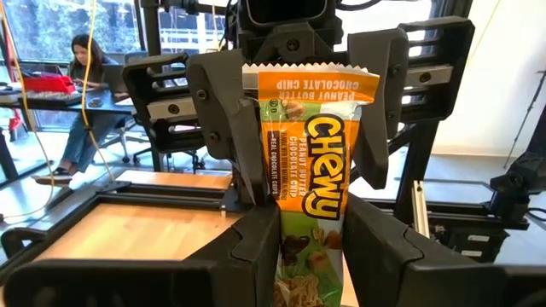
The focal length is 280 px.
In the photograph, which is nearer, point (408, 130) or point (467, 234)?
point (408, 130)

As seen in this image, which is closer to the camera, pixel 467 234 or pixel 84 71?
pixel 467 234

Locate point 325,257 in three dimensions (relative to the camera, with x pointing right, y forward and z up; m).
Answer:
(0.017, 0.095, -0.035)

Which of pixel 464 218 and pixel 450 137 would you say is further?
pixel 450 137

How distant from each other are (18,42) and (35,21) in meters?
0.261

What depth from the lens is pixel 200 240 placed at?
1.845 ft

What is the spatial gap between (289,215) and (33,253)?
618mm

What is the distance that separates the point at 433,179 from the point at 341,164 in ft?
9.887

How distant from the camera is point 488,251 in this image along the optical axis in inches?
25.15

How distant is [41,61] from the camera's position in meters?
2.659

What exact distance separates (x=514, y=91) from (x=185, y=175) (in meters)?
3.501

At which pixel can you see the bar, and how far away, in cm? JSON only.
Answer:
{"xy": [311, 162], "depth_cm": 9.1}

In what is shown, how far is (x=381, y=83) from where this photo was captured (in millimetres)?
125

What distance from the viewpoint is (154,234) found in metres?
0.571

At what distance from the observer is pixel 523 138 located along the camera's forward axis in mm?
3020

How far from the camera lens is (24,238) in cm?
51.1

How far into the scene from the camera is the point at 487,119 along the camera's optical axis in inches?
117.61

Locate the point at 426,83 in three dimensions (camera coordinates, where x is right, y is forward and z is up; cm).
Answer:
(8.6, 15.6, 4.1)
